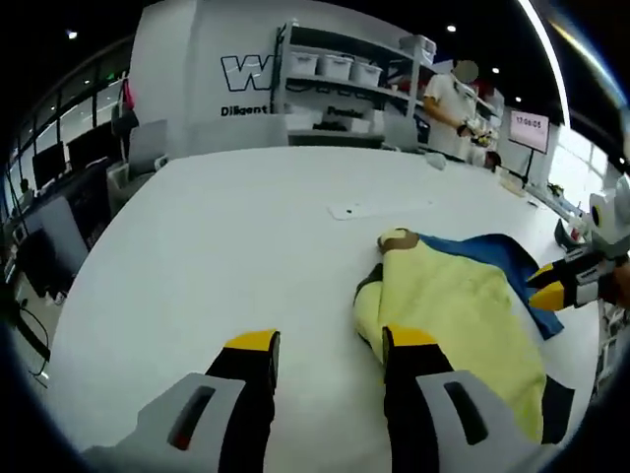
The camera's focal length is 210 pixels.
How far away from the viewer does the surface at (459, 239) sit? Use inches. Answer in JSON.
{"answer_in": 12.3}
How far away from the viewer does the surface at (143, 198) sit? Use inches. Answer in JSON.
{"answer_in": 14.2}
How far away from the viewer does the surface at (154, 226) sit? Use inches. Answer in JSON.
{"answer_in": 10.8}
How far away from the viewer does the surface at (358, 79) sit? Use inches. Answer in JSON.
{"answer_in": 66.0}
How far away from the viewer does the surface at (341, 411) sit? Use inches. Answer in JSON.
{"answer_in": 4.3}
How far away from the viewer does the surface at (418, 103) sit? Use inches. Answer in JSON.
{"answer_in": 77.6}
